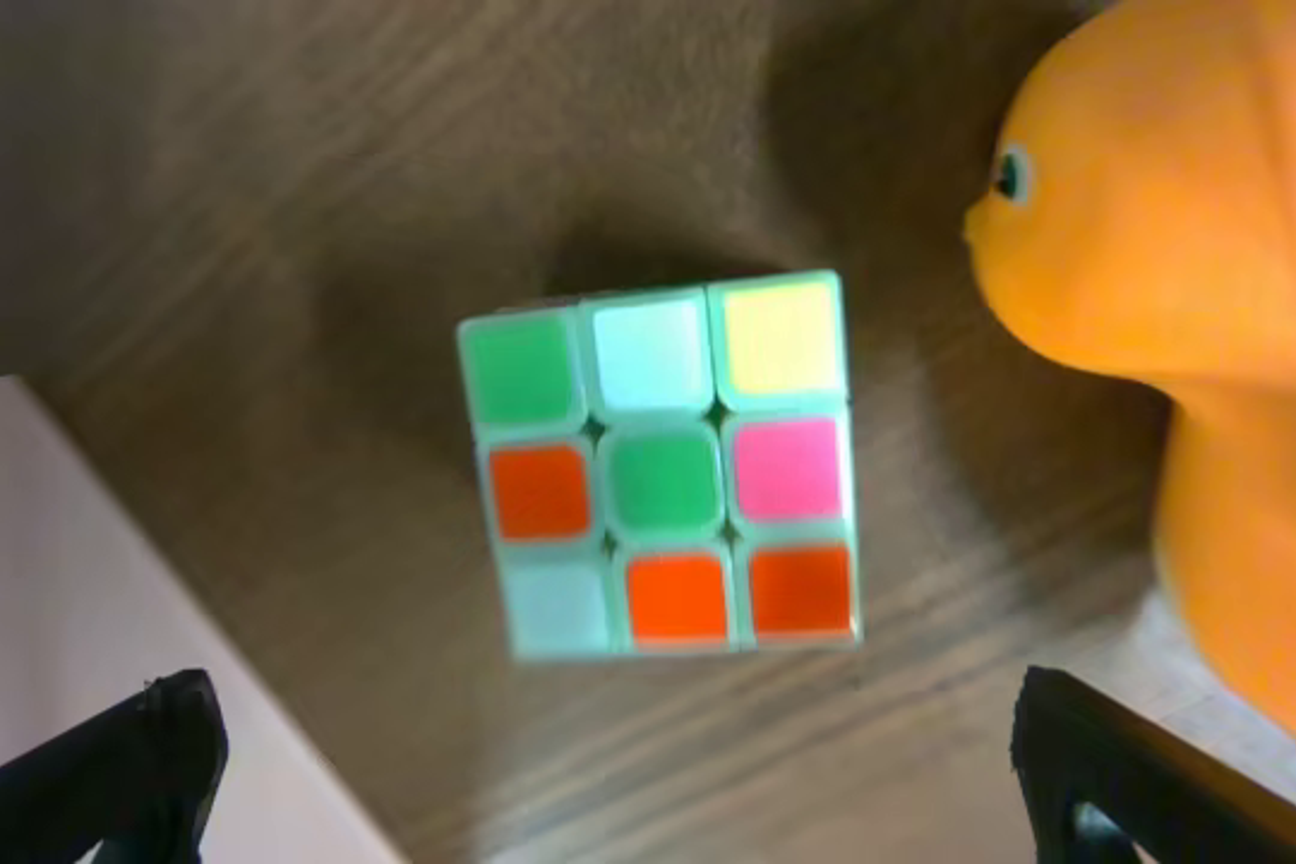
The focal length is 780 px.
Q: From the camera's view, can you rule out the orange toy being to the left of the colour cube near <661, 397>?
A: yes
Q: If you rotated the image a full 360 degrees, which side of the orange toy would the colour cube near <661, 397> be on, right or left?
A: left
